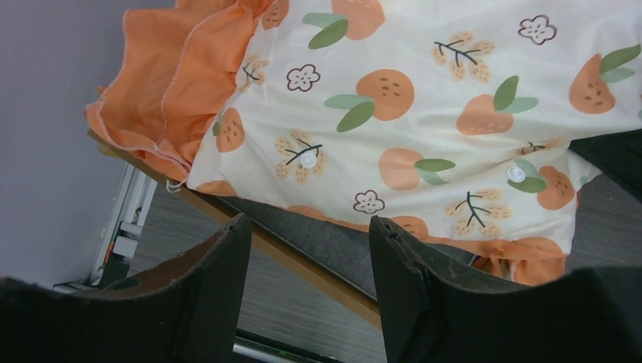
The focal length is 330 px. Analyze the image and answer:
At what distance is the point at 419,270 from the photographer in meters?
0.086

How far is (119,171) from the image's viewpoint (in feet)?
1.443

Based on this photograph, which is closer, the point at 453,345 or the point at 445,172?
the point at 453,345

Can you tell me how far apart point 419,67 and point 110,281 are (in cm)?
42.1

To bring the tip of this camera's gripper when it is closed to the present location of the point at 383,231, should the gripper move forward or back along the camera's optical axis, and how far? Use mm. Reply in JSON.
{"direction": "back", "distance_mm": 23}

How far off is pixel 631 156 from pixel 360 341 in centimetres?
29.0

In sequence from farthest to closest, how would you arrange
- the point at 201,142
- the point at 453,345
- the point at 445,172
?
the point at 201,142 > the point at 445,172 > the point at 453,345

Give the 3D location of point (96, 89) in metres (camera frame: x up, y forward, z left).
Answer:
(0.106, 0.370, 0.256)

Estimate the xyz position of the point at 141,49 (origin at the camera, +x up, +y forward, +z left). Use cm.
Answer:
(13.5, 32.9, 18.2)

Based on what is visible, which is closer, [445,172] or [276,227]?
[445,172]

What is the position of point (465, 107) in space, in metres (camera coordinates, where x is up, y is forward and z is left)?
(0.046, 0.198, -0.088)

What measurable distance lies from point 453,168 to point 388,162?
0.145 ft

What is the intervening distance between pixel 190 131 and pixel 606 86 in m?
0.298

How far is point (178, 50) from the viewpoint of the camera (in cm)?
32.5

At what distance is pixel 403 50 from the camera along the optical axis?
0.201 metres

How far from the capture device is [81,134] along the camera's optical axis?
1.205ft

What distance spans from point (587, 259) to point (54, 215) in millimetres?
590

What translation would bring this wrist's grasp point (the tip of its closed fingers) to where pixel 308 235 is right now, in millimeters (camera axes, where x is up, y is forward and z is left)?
(-30, 146, 8)

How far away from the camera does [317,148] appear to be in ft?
0.729

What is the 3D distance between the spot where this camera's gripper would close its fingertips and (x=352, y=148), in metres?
0.082

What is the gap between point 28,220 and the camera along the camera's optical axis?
0.336m

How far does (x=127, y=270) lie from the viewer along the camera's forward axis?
0.392 meters

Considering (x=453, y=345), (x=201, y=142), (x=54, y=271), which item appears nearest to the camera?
(x=453, y=345)

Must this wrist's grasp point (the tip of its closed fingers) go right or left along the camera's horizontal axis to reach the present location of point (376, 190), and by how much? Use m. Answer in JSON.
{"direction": "right", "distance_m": 0.040}

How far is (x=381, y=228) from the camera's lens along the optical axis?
0.428 ft

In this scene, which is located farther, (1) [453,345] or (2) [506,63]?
(2) [506,63]

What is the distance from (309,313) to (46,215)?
0.309 metres
